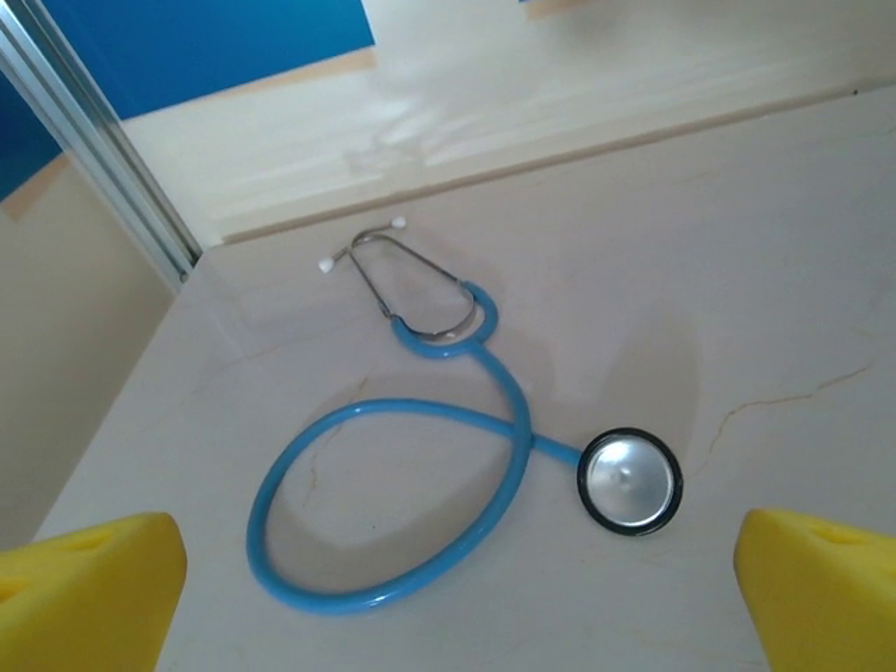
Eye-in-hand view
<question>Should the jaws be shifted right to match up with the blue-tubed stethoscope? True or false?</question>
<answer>True.</answer>
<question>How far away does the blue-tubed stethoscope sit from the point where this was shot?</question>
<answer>~24 cm.</answer>
